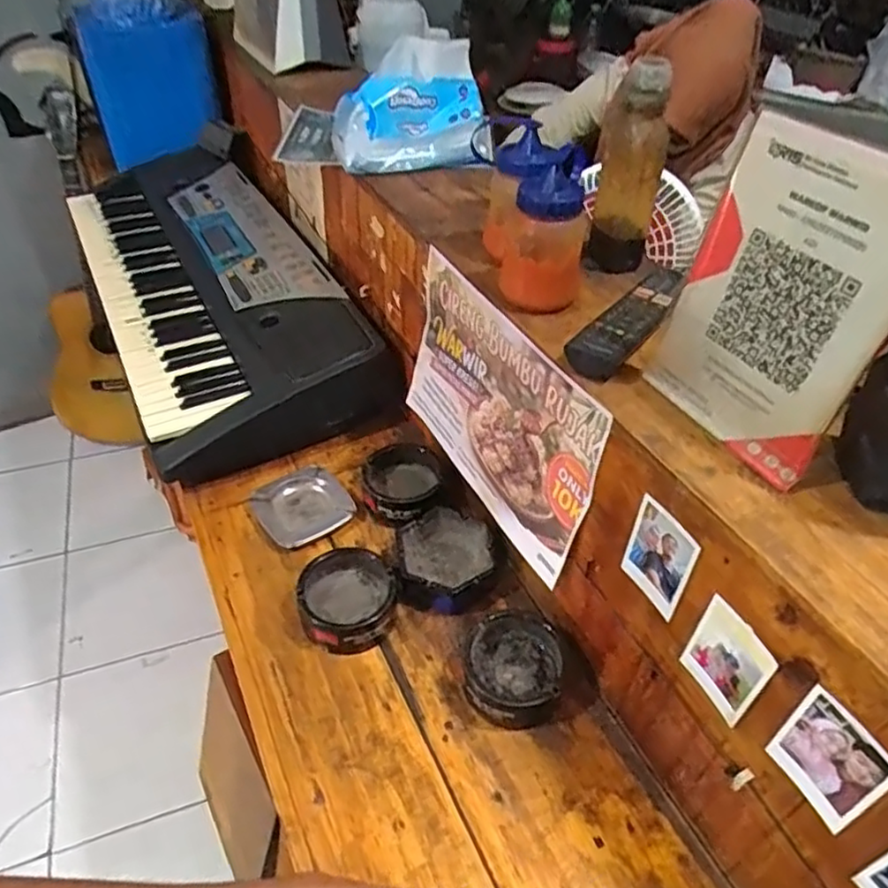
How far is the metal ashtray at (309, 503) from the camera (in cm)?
83.1
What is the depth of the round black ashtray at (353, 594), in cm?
71.0
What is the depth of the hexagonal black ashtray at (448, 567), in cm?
75.7
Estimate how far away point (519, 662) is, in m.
0.636
